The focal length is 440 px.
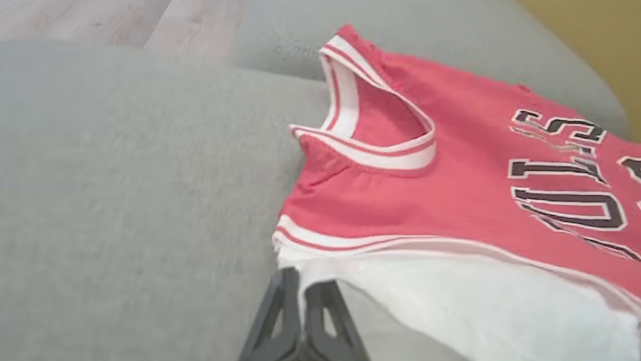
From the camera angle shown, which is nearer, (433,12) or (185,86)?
(185,86)

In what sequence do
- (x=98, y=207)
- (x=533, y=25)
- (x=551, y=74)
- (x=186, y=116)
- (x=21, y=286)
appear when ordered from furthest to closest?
1. (x=533, y=25)
2. (x=551, y=74)
3. (x=186, y=116)
4. (x=98, y=207)
5. (x=21, y=286)

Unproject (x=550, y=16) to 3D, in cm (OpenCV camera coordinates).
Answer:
(46.6, -33.0, 95.2)

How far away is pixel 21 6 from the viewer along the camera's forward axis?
48.66 inches

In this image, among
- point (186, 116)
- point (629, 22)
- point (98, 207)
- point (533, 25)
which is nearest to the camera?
point (98, 207)

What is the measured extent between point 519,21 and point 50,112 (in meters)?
0.78

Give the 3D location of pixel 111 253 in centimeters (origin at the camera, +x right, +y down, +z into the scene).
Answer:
(-9.1, 3.1, 18.3)

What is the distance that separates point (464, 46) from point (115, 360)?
59.6 cm

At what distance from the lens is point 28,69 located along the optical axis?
304 mm

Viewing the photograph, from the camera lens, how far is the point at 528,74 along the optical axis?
61.6 cm

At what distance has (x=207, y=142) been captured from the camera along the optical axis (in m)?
0.27

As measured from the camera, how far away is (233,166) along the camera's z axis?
0.823 feet

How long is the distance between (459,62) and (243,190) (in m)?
0.45

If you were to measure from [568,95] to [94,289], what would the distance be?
63.9 cm

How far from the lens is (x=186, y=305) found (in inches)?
6.71

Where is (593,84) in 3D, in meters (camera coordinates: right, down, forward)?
(0.397, -0.138, 0.672)

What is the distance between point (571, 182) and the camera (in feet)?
0.84

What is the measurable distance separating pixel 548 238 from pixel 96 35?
1.28m

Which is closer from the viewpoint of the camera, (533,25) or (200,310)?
(200,310)

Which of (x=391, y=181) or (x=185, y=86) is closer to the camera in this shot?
(x=391, y=181)

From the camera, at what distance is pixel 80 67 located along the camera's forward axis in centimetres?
31.8

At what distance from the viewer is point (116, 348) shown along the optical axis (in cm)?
15.0

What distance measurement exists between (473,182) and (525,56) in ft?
1.55
